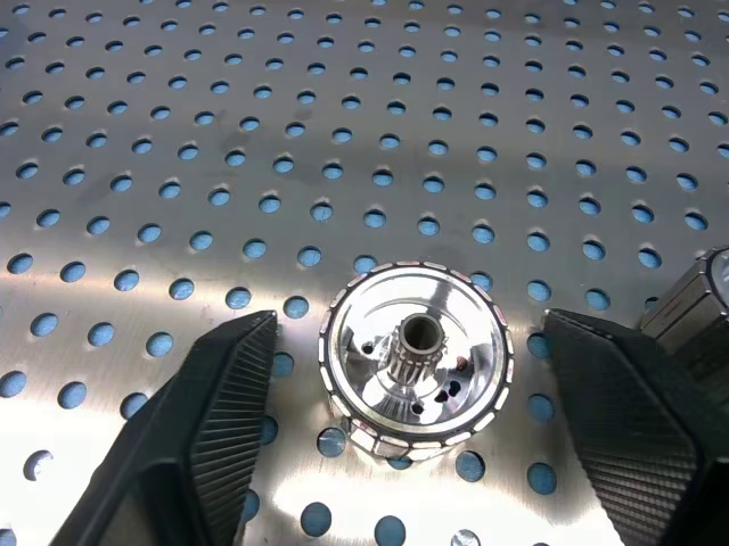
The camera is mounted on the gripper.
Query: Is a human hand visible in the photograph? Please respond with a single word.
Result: No
Query: Under 10 cm from the camera, the metal roller located at (416, 358)?
Result: yes
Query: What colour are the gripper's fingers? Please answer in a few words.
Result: Black or dark grey
Query: Point (468, 125) — depth?
Result: ~15.2 cm
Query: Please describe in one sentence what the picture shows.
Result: A shiny, round metal part with a hollow central post stands on a perforated metal surface between two dark, ridged gripper fingers, with another metallic part partly visible at the right edge.
